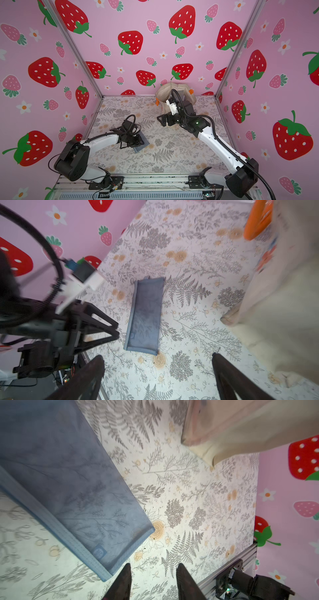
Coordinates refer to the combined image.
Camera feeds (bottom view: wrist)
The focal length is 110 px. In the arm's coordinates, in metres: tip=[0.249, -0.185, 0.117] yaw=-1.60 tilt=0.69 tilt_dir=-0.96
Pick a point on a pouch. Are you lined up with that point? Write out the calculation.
Pouch: at (68, 486)
Going straight down, the gripper lands at: (119, 531)
Offset right in the picture ≈ -0.064 m
Offset up in the picture ≈ 0.067 m
Picture right, in the arm's axes = (cos(yaw), sin(yaw)) = (cos(-1.60), sin(-1.60)) = (-0.029, -1.000)
Picture up, in the arm's axes = (-sin(yaw), cos(yaw)) = (1.000, -0.029)
Move = offset right × picture right + offset up × picture up = -0.064 × (-0.029, -1.000) + 0.067 × (1.000, -0.029) = (0.069, 0.062) m
Goal = tip + move = (0.249, -0.185) + (0.069, 0.062) = (0.318, -0.123) m
Length of the move = √(0.069² + 0.062²) = 0.093 m
Lined up (within 0.02 m)? 0.093 ≥ 0.02, so no
